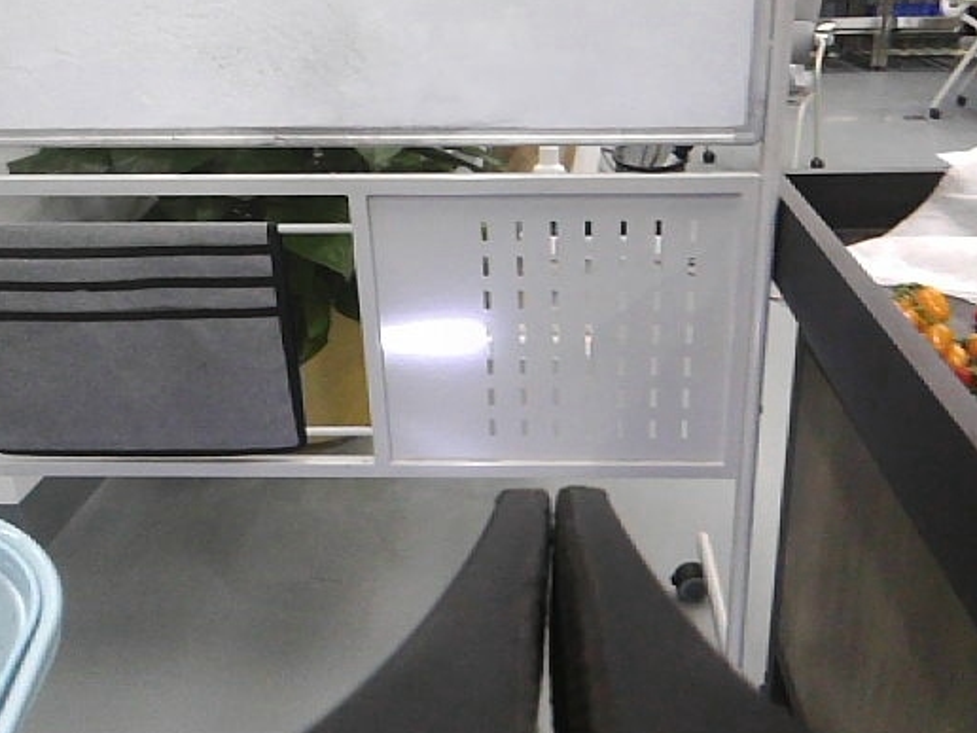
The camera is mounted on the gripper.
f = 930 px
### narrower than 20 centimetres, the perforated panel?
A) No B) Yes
A

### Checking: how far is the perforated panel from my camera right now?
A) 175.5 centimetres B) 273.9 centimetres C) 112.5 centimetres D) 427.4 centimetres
C

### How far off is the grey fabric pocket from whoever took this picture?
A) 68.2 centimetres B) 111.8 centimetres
B

